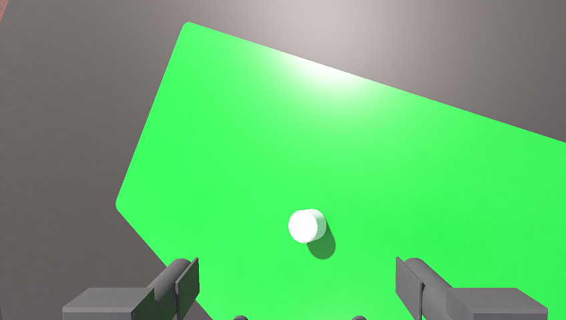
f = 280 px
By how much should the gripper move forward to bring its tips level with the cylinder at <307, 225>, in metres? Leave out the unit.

0.087

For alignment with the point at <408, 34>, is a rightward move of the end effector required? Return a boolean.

True

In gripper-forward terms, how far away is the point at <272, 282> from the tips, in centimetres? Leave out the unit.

11.8

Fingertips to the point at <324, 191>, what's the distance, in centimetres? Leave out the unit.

11.3

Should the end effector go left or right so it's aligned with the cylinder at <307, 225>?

right

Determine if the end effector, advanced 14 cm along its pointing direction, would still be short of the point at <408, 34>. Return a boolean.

False

